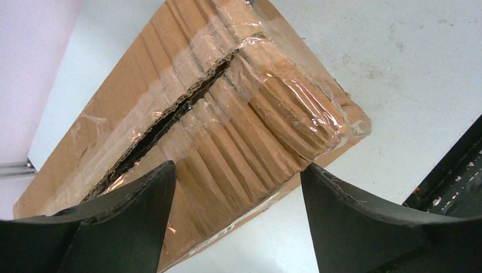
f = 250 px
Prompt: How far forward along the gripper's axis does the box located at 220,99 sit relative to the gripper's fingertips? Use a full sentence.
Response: Projected onto the approach axis, the distance from the fingertips to the box located at 220,99 comes to 0.6 inches.

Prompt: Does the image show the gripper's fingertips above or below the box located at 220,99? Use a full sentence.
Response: The gripper's fingertips appear below the box located at 220,99 in the image.

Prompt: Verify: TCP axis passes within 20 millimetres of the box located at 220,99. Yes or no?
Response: no

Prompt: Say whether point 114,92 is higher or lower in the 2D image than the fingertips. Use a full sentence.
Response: In the 2D image, point 114,92 appears higher than the fingertips.

